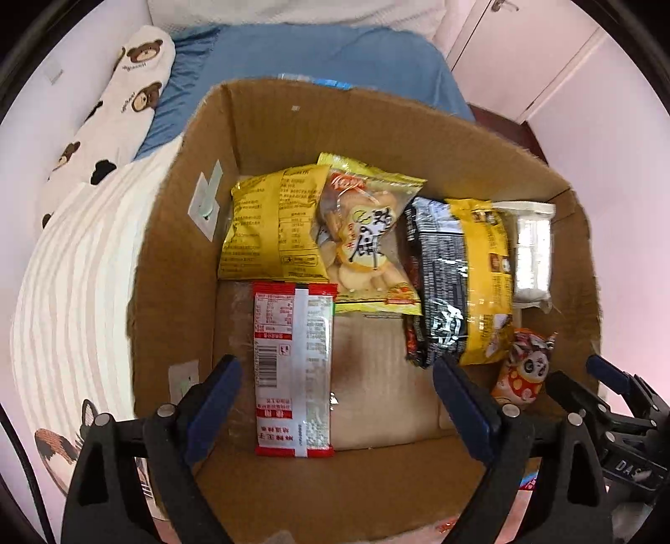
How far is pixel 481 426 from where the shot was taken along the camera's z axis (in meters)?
0.06

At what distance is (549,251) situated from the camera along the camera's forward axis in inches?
7.05

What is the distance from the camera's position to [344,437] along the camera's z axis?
176 millimetres

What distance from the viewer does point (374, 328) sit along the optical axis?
19.8 cm

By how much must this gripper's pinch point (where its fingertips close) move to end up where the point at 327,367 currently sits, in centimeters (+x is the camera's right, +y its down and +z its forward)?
(-0.2, 2.6, 4.1)

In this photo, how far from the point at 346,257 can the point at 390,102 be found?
0.358 ft

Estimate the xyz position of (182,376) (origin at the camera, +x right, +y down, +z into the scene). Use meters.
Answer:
(-0.085, 0.055, 0.121)

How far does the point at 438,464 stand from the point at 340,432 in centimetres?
8.2

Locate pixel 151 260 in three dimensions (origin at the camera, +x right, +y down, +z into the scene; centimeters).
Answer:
(-7.9, -0.8, 9.2)

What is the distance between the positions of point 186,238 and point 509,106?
2456mm

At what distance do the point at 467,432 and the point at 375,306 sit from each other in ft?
0.40

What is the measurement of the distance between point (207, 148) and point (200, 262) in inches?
2.80

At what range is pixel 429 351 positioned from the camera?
18.2 centimetres

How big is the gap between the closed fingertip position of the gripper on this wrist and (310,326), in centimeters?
4.6

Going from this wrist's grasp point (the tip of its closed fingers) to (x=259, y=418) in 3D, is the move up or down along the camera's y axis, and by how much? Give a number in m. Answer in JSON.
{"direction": "down", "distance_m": 0.065}

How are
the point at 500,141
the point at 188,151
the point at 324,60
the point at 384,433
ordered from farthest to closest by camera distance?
the point at 324,60, the point at 384,433, the point at 500,141, the point at 188,151

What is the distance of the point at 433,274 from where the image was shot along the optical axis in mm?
190

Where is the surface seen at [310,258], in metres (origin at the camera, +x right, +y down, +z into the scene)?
(-0.014, -0.014, 0.171)

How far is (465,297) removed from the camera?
0.607ft

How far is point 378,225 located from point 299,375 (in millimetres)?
118

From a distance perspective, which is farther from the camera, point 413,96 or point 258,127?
point 413,96

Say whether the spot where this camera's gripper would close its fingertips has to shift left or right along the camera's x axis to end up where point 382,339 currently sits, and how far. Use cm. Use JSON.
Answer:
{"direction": "right", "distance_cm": 4.0}

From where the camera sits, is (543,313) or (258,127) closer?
(258,127)

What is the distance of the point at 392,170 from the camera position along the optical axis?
0.18 metres

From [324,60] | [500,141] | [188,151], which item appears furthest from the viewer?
[324,60]

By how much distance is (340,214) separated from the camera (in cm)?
17.9

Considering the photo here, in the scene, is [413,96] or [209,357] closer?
[209,357]
